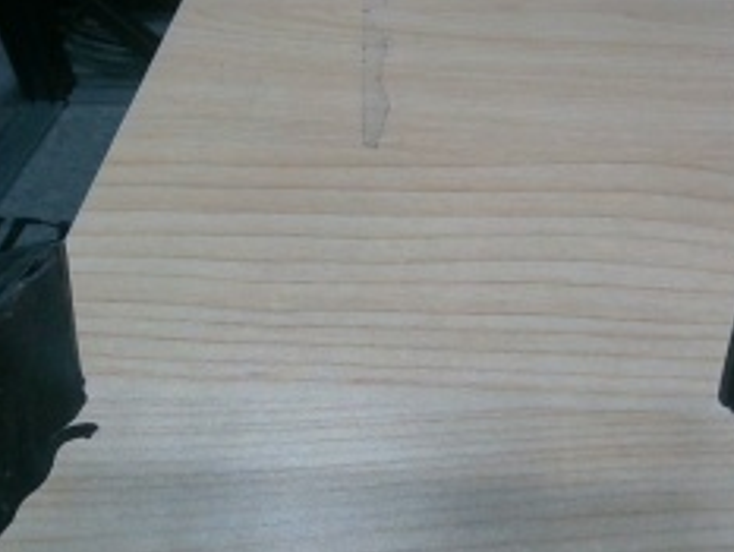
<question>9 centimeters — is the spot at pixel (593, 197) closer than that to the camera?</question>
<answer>no</answer>
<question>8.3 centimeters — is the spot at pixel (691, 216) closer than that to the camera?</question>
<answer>no</answer>
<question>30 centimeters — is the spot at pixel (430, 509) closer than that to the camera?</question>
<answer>yes</answer>
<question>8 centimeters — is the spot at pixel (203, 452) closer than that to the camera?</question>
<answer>no</answer>
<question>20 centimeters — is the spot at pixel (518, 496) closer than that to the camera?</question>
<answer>yes</answer>
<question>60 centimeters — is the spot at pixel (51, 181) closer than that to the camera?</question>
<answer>no</answer>
